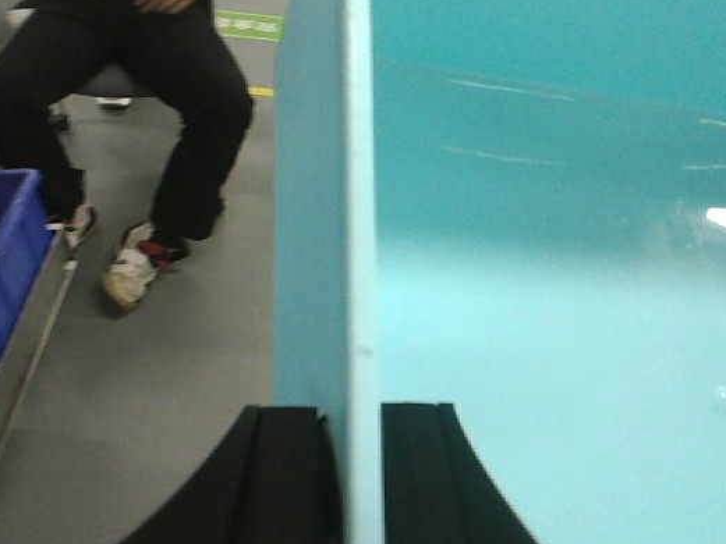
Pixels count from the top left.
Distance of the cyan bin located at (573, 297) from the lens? 23.8 centimetres
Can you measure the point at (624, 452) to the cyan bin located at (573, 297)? 5.2 centimetres
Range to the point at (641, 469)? 22.9 centimetres
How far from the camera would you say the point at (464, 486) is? 9.2 centimetres
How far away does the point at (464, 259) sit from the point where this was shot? 24.2 centimetres
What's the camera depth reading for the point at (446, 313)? 24.2 centimetres
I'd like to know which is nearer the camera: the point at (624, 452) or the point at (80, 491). the point at (624, 452)
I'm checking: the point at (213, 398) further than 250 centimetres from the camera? no
